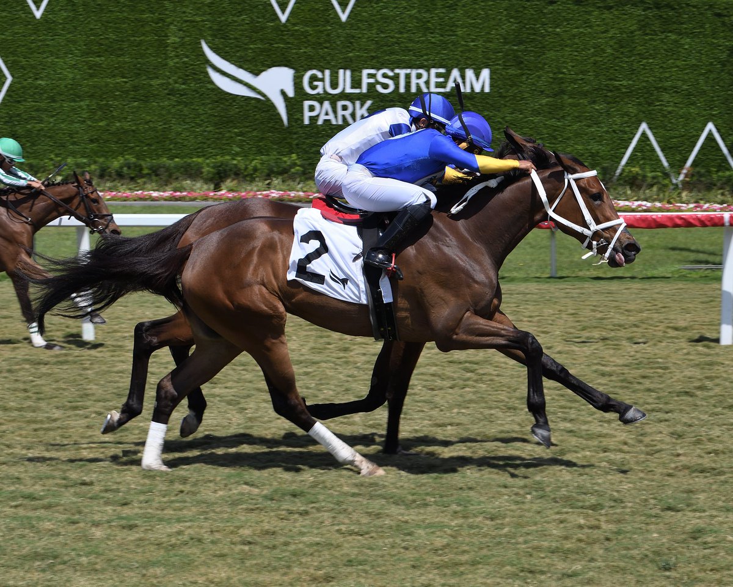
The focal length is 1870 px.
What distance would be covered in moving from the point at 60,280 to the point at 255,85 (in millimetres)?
19968

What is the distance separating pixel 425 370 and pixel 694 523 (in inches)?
234

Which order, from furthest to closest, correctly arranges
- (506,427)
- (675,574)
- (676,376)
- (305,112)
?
(305,112)
(676,376)
(506,427)
(675,574)

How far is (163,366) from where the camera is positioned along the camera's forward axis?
1375 cm

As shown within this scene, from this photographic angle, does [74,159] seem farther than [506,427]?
Yes

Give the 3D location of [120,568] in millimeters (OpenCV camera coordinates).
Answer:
(-899, 1006, 6848)

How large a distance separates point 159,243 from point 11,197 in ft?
18.8

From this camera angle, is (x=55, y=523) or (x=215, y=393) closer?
(x=55, y=523)

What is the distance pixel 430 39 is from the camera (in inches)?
1143

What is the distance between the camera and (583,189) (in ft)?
31.2

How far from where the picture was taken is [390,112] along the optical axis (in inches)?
396

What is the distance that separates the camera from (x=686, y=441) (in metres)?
10.1

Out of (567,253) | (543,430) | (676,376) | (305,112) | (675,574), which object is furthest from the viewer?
(305,112)

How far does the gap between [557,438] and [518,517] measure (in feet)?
8.19

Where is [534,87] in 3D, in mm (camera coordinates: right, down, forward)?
(2592, -3166, 28844)

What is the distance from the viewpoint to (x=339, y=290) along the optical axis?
9.23 m

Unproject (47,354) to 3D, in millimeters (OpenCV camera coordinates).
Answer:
(-2469, 470, 14484)

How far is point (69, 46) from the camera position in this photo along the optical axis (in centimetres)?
2961

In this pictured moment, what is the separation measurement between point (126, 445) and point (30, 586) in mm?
3879

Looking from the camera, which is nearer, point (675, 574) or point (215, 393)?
point (675, 574)

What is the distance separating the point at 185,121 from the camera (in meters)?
29.9

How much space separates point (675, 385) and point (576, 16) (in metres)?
16.9

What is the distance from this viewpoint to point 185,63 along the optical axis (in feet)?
97.6
